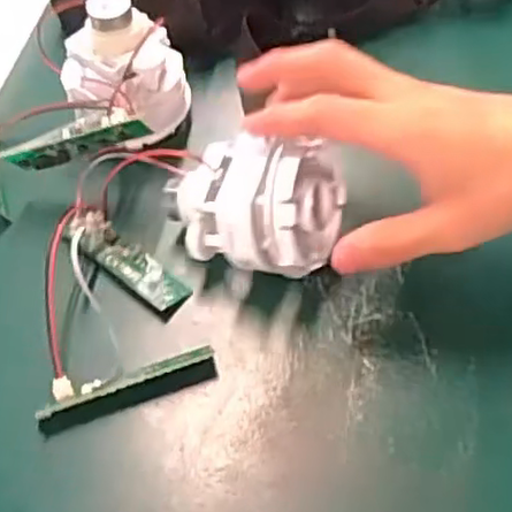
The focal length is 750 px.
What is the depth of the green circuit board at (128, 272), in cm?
38.8
